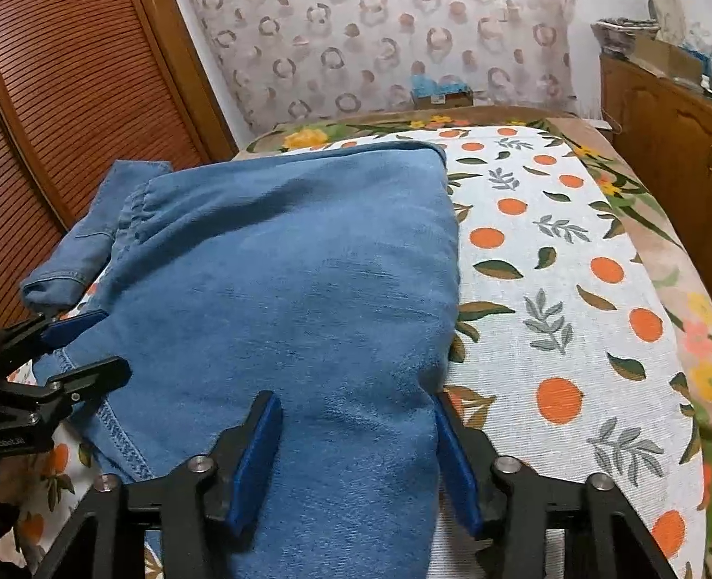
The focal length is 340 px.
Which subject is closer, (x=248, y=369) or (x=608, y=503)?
(x=608, y=503)

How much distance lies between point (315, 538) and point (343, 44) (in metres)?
1.97

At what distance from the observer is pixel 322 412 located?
0.11 metres

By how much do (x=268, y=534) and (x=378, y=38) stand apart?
1937 mm

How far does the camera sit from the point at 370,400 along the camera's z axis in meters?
0.11

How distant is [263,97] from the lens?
5.744ft

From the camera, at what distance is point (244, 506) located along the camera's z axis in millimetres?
69

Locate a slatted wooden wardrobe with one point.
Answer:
(45, 123)

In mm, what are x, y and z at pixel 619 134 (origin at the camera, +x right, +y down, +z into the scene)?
(1206, -745, 1105)

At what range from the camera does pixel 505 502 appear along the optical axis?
0.204 ft

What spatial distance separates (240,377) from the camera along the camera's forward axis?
5.19 inches

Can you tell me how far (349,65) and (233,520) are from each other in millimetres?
1960

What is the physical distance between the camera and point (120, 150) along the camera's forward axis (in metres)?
0.90

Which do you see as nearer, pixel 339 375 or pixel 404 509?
pixel 404 509

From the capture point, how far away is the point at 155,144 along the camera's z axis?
1.06 meters

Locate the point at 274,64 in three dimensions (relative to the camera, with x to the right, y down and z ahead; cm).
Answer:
(-45.2, -129.1, 159.9)

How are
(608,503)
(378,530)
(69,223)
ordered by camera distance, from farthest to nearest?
(69,223), (378,530), (608,503)

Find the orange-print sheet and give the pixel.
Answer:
[573,292]

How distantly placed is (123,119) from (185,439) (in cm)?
127.2
